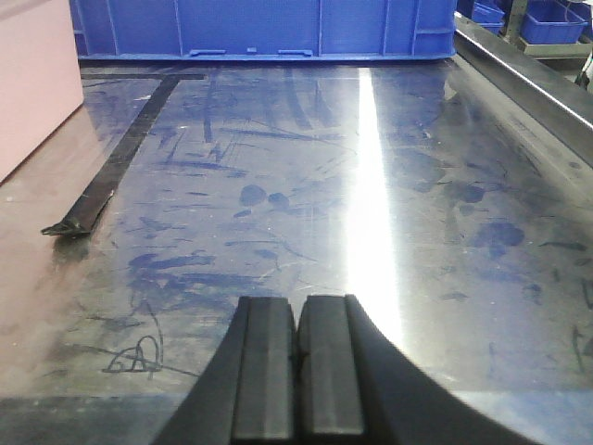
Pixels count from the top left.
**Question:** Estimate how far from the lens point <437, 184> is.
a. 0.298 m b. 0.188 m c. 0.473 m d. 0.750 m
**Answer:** a

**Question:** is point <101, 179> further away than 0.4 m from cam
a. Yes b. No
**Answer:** b

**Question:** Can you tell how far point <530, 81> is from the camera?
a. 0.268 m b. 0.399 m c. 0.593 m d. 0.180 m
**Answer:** b

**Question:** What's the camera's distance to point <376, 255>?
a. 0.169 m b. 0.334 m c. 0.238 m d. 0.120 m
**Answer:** c

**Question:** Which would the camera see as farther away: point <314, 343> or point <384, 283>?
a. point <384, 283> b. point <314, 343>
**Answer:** a

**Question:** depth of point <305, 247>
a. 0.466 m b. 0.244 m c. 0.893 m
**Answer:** b

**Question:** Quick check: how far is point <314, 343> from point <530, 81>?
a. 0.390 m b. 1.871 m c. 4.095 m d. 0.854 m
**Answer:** a

